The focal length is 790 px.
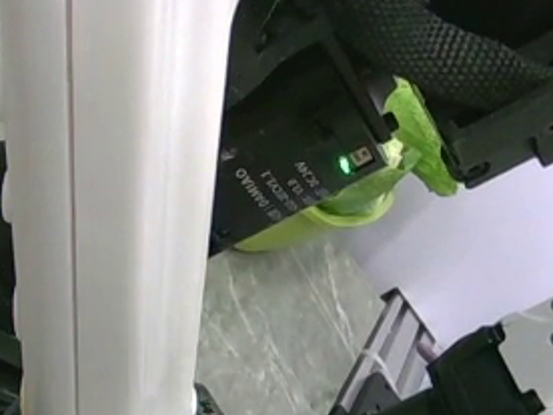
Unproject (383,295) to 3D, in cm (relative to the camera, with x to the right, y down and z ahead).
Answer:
(11.1, 9.4, 84.4)

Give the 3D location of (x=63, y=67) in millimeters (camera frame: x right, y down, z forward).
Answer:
(-17, -11, 63)

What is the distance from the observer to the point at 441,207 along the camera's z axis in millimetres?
814

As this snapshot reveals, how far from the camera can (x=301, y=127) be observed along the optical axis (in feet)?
0.629

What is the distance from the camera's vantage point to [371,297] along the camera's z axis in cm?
78.4

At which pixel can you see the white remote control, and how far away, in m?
[105,221], 0.071 m

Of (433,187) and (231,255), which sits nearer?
(231,255)

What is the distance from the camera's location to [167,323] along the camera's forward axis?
0.276 ft

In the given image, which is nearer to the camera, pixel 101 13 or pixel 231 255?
pixel 101 13

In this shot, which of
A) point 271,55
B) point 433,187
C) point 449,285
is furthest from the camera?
point 449,285

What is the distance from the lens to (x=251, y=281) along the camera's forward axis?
0.592 m

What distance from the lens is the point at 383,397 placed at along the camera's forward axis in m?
0.642

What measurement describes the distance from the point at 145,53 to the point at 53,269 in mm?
23

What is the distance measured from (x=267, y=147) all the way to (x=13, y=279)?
79 millimetres

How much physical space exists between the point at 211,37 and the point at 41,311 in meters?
0.031

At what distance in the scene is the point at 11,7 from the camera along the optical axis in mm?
61

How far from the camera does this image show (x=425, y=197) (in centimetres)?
81.5

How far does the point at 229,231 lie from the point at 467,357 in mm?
348
